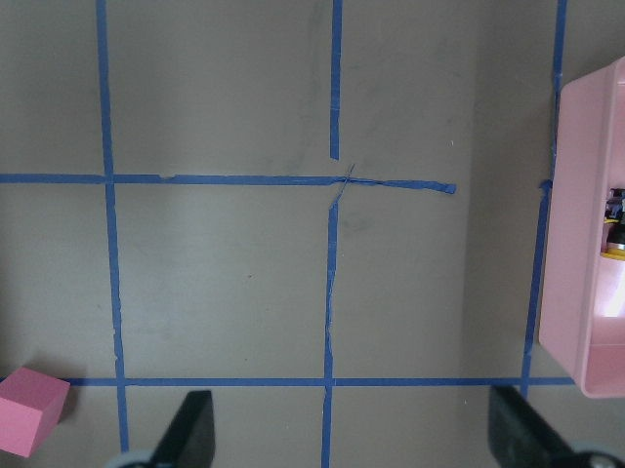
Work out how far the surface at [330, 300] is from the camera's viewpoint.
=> approximately 523 mm
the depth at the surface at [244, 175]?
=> approximately 496 mm
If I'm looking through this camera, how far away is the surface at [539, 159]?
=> approximately 501 mm
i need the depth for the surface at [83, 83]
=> approximately 475 mm
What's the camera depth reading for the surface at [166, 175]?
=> approximately 494 mm
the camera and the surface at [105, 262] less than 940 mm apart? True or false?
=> true
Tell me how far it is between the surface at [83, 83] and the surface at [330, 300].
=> approximately 354 mm
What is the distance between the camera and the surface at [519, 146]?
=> approximately 498 mm
